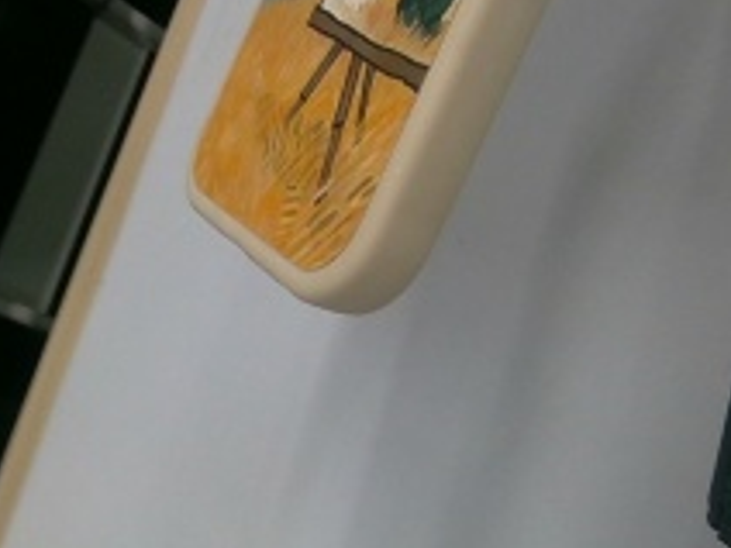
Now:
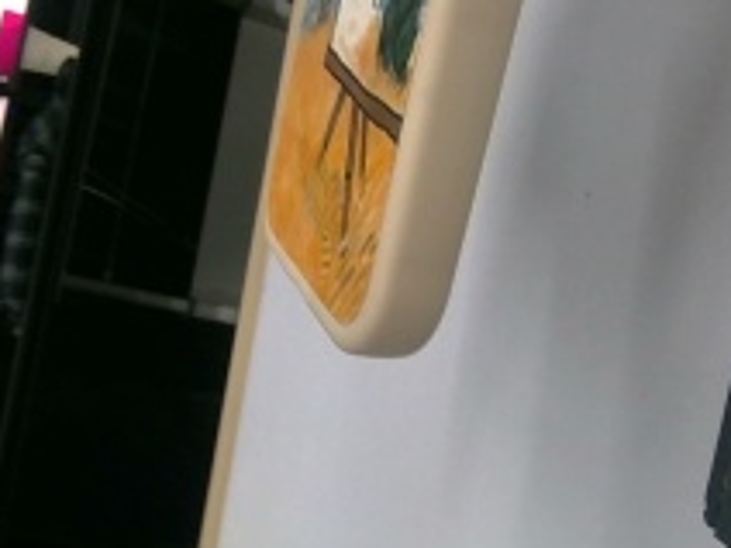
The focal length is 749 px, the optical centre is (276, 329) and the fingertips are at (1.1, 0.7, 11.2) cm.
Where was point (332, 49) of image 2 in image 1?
[323, 9]
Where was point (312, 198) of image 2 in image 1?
[274, 150]
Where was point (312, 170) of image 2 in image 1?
[277, 124]
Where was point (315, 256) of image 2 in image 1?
[272, 206]
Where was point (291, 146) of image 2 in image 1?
[243, 104]
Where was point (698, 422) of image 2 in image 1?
[583, 436]
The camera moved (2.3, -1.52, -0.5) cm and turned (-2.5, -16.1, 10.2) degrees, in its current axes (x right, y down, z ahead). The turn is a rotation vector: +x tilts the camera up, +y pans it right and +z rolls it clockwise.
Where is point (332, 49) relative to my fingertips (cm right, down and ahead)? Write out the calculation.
Match in image 1: (323, 9)
Lens distortion: small
Without the rotation = (323, 9) rotated by (2.5, 16.1, -10.2) degrees = (480, -70)
Disparity in x = 480 − 332 = 148 px
Pixels from centre = 480 − 276 = 204 px
Depth = (focal length × move right − pixels from centre × move ahead) ÷ disparity = (749 × 2.3 − 204 × (-0.5)) ÷ 148 = (1722.7 − (-102)) ÷ 148 = 1824.7 ÷ 148 = 12.3 cm
Right of the camera = (x − centre x) × depth ÷ focal length = (332 − 276) × 12.3 ÷ 749 = 0.9 cm
Down from the camera = (y − centre y) × depth ÷ focal length = (49 − 329) × 12.3 ÷ 749 = -4.6 cm
From the fingertips = (right, down, depth) − fingertips = (0.9, -4.6, 12.3) − (1.1, 0.7, 11.2) = (-0.2, -5.3, 1.1) cm
Between the fingers? no
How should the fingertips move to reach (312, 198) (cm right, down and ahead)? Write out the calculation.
Match in image 1: (274, 150)
Lens distortion: small
Without the rotation = (274, 150) rotated by (2.5, 16.1, -10.2) degrees = (453, 92)
Disparity in x = 453 − 312 = 141 px
Pixels from centre = 453 − 276 = 177 px
Depth = (focal length × move right − pixels from centre × move ahead) ÷ disparity = (749 × 2.3 − 177 × (-0.5)) ÷ 141 = (1722.7 − (-88.5)) ÷ 141 = 1811.2 ÷ 141 = 12.8 cm
Right of the camera = (x − centre x) × depth ÷ focal length = (312 − 276) × 12.8 ÷ 749 = 0.6 cm
Down from the camera = (y − centre y) × depth ÷ focal length = (198 − 329) × 12.8 ÷ 749 = -2.2 cm
From the fingertips = (right, down, depth) − fingertips = (0.6, -2.2, 12.8) − (1.1, 0.7, 11.2) = (-0.5, -2.9, 1.6) cm
Between the fingers? no
